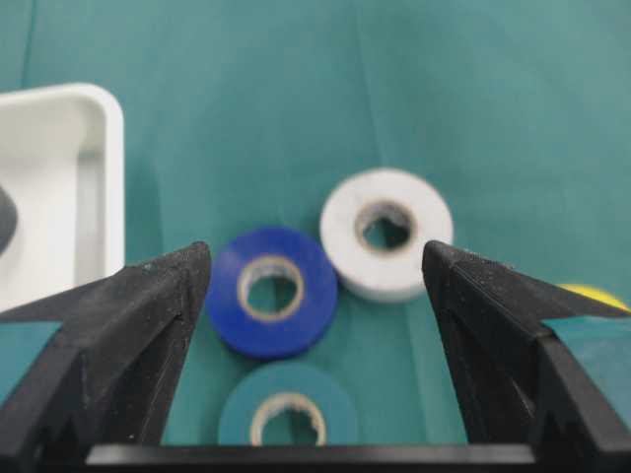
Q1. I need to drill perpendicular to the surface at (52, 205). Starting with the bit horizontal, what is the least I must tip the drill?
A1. 89 degrees

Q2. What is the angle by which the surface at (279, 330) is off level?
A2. 2 degrees

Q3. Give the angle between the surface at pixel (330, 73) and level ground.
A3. 0 degrees

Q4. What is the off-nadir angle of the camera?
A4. 26 degrees

